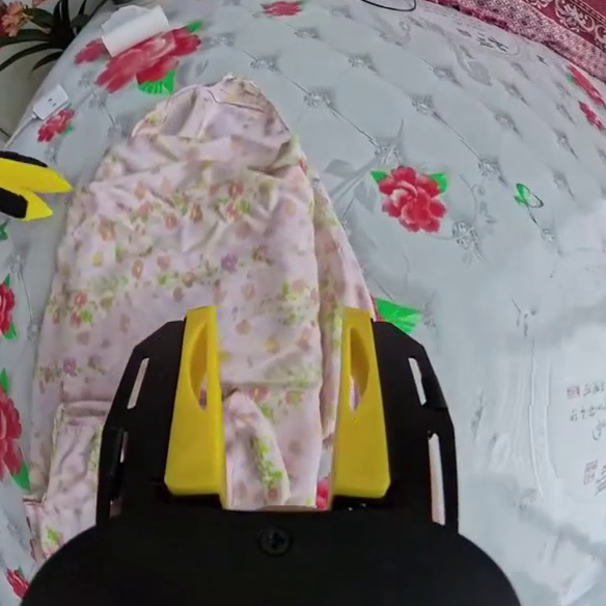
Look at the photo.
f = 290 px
depth of the point at (296,64): 326 mm
lens-to-point at (496,396) distance: 235 mm
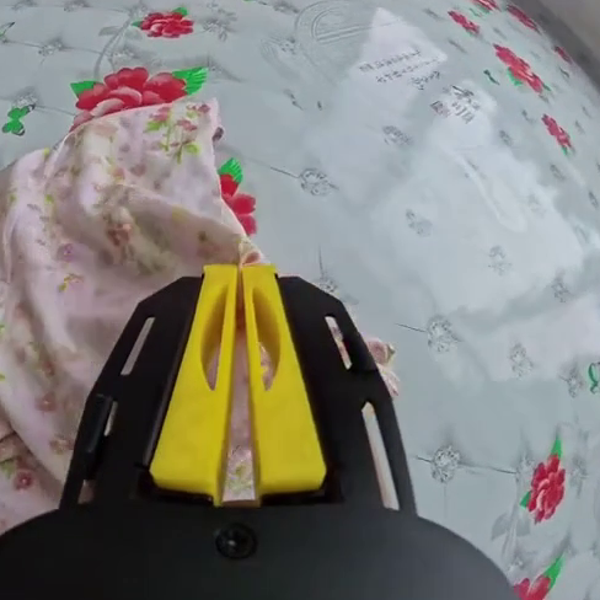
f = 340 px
depth of the point at (293,70): 364 mm
lens-to-point at (343,36) distance: 418 mm
